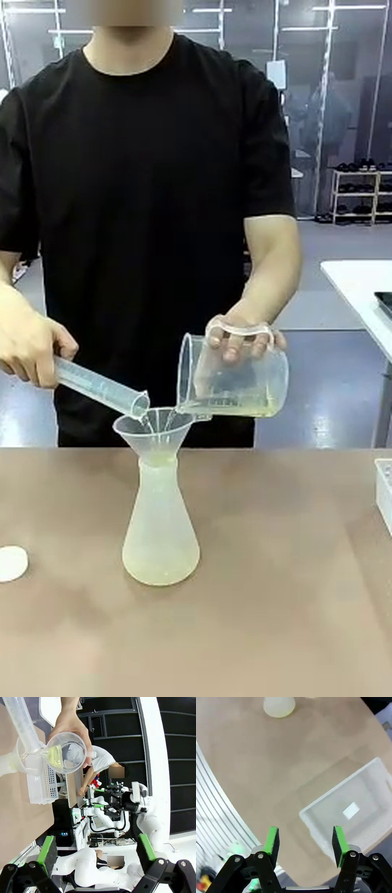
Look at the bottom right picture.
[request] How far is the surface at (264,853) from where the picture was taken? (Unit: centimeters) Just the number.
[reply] 10.4
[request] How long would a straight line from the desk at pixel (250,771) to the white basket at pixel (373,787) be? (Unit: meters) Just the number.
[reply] 0.408
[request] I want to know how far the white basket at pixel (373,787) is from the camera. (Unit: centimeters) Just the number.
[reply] 45.4
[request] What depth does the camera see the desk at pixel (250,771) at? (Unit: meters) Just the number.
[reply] 0.452
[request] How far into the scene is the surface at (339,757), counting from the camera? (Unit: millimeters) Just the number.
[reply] 452
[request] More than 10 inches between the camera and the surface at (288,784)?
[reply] yes
